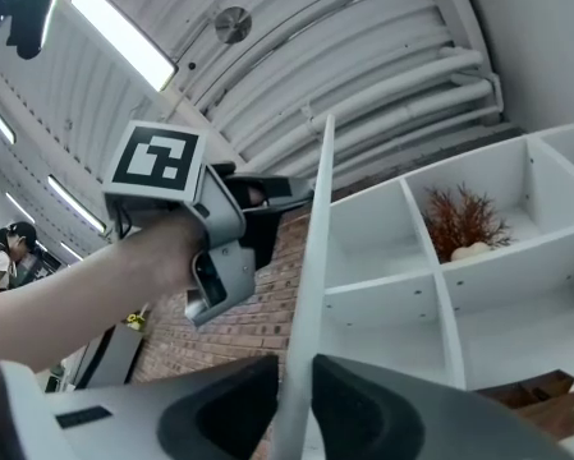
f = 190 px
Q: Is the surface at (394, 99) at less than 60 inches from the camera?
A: Yes
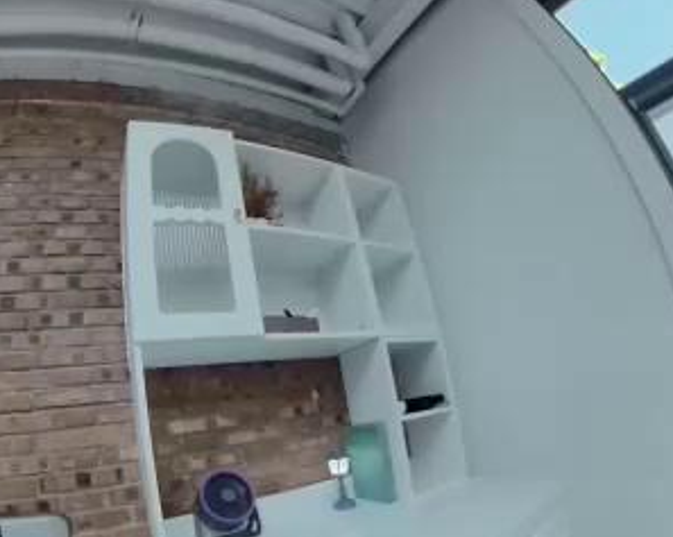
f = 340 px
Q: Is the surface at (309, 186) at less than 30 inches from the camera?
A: No
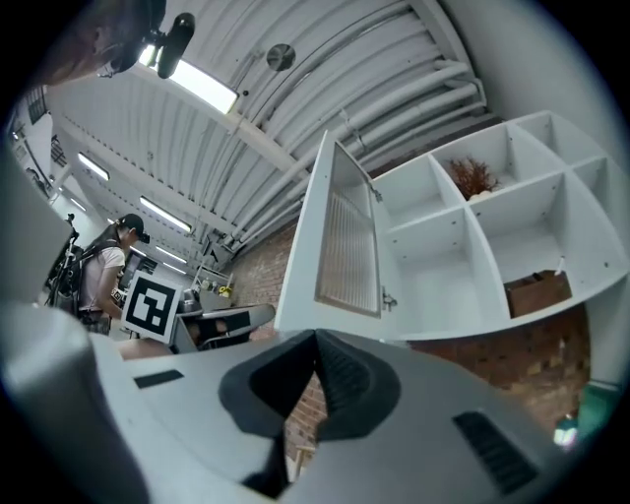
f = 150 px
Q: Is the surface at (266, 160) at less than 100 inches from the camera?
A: Yes
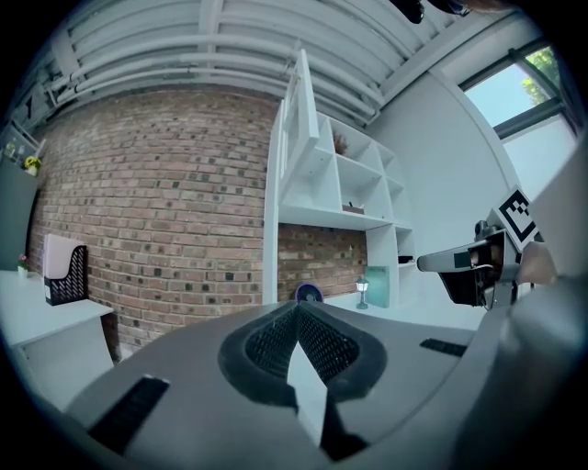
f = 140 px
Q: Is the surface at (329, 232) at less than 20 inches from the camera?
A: No
